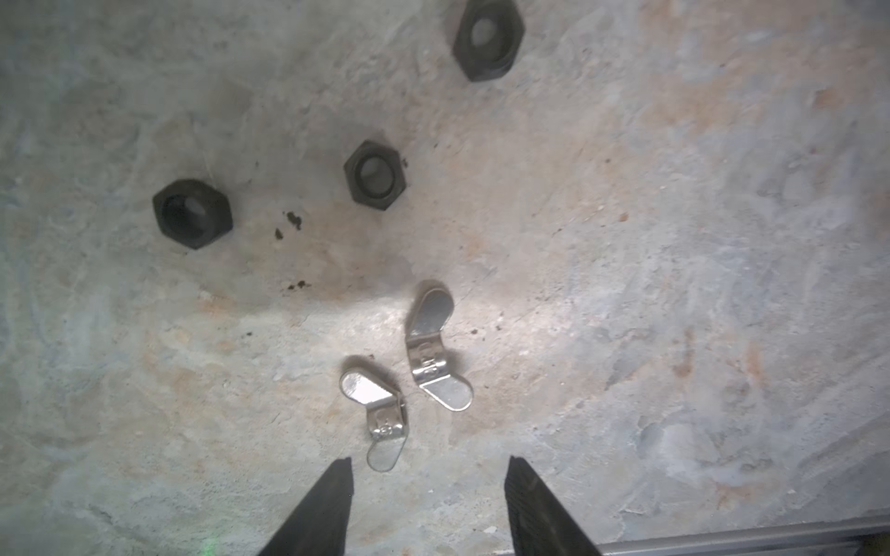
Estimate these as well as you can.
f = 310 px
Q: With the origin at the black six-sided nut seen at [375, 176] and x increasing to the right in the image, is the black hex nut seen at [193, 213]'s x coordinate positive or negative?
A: negative
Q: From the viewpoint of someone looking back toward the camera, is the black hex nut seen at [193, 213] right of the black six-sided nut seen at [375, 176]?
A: yes
